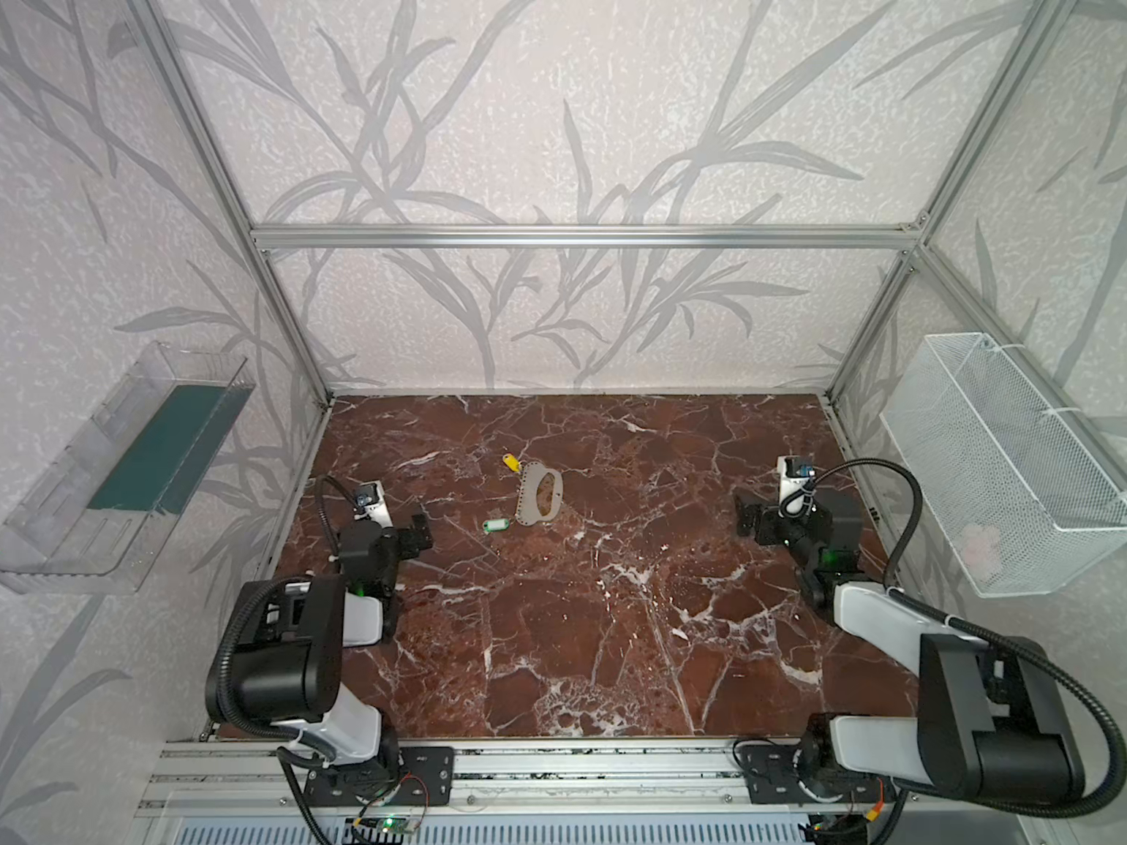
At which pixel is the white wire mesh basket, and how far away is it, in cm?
(1011, 517), 78.4 cm
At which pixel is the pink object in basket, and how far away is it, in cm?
(978, 545), 74.7 cm
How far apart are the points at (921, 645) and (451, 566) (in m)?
0.71
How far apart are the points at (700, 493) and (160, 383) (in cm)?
92.8
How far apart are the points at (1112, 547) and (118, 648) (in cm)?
123.2
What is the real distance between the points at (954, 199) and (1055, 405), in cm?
40.5
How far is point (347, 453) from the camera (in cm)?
112.9
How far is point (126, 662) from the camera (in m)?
0.72
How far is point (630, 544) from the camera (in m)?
0.99
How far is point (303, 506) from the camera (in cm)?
104.4
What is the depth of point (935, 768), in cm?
45.2
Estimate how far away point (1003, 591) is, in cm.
71.8
